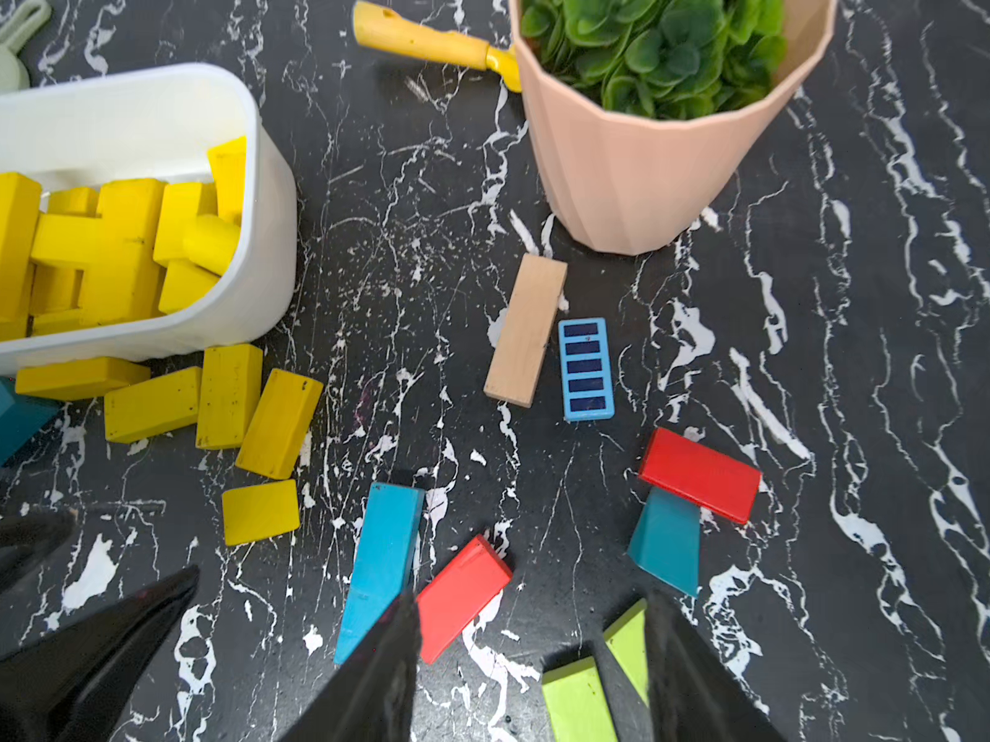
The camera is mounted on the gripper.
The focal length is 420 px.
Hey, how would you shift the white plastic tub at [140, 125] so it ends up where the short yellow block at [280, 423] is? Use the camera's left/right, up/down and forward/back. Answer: 113 mm to the right, then 187 mm down, then 27 mm back.
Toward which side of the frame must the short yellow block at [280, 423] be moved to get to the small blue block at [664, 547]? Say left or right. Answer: Right.
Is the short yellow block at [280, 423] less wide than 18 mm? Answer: No.
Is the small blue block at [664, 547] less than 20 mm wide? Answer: No.
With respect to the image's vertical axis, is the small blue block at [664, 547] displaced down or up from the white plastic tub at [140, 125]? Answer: Down.
